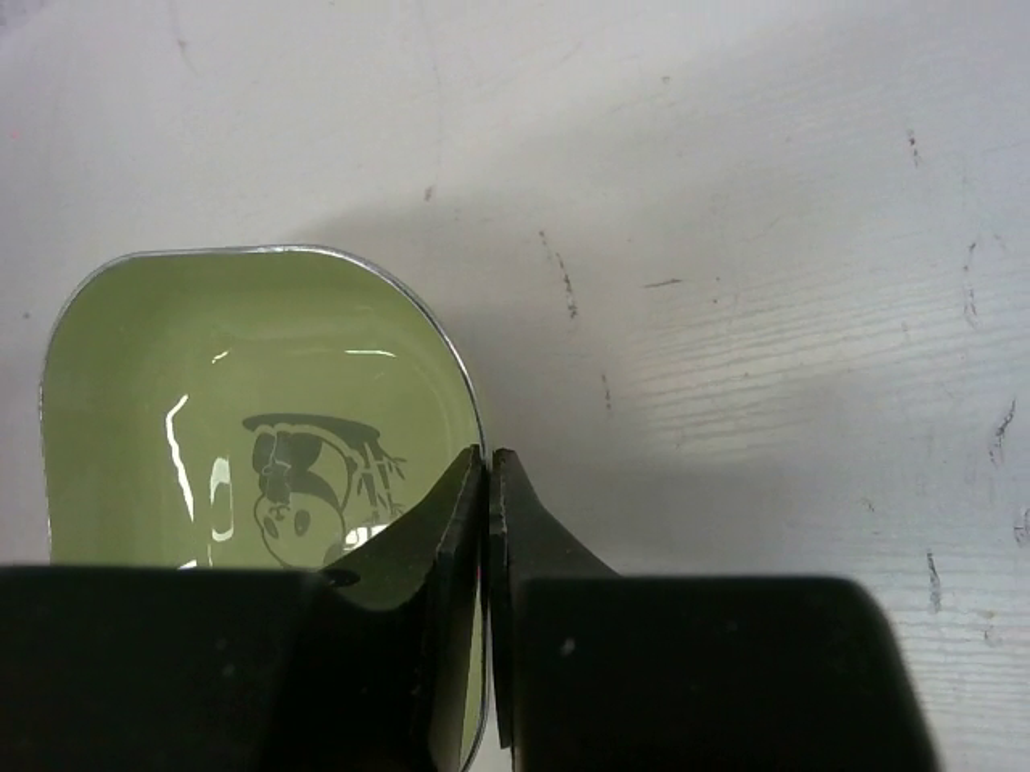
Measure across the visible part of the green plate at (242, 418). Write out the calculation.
Real size: about 12.3 cm
Edges: (41, 408), (473, 408)
Size in pixels = 473 - 41 = 432 px
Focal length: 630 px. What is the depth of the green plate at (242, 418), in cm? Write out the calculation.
Distance = focal length * real size / size in pixels = 630 * 12.3 / 432 = 17.9 cm
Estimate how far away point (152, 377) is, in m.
0.196
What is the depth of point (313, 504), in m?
0.191
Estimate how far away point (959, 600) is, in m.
0.165
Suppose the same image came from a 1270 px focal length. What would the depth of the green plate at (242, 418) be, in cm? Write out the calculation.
Distance = focal length * real size / size in pixels = 1270 * 12.3 / 432 = 36.2 cm
